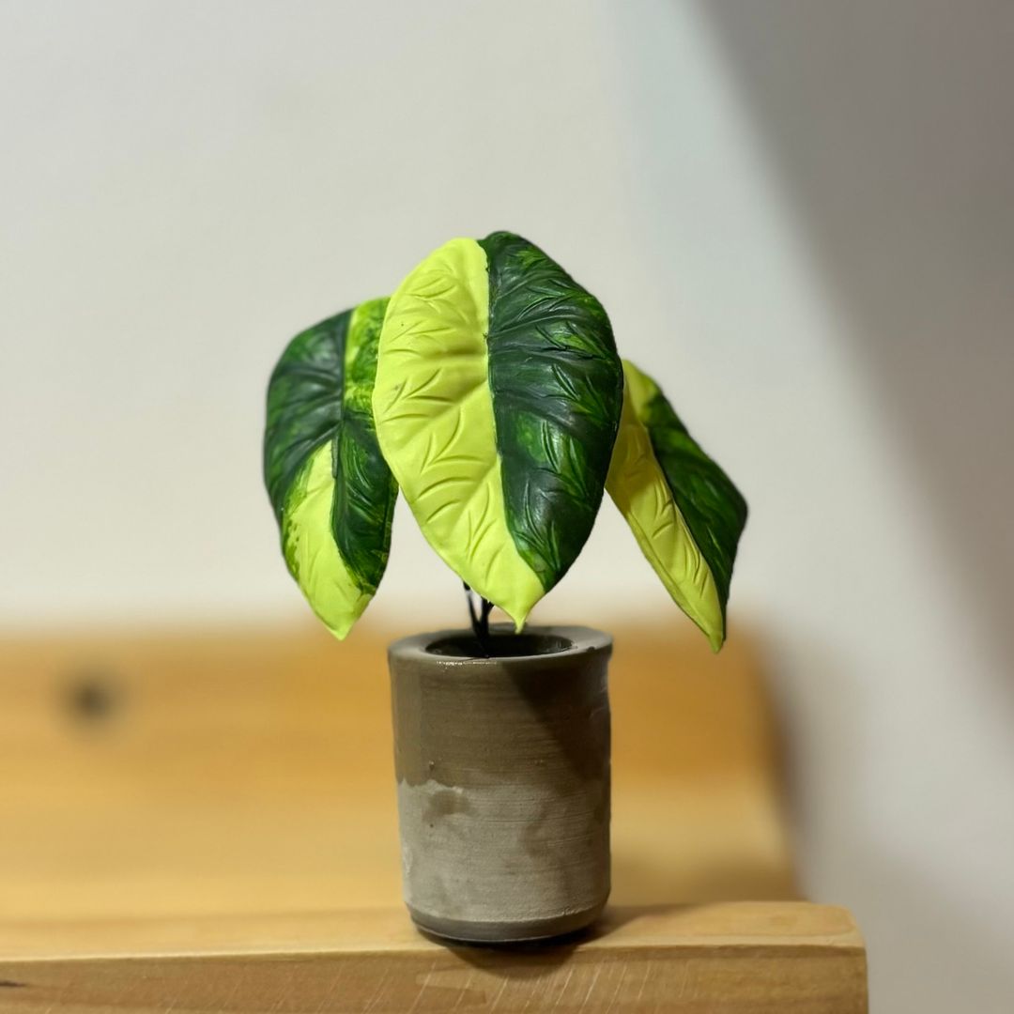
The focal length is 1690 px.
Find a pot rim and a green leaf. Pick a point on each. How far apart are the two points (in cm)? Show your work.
Pot rim: at (514, 662), depth ≈ 22.8 cm
Green leaf: at (498, 413), depth ≈ 21.4 cm
Offset across the image ≈ 3.3 cm
Depth offset = 22.8 - 21.4 = 1.4 cm
Total distance = sqrt(offset across the image^2 + depth offset^2) = sqrt(3.3^2 + 1.4^2) = 3.6 cm
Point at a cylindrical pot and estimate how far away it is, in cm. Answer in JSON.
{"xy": [504, 782], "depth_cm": 22.9}
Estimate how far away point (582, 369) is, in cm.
21.2
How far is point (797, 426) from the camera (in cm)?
30.3
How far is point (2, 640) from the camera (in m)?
0.313
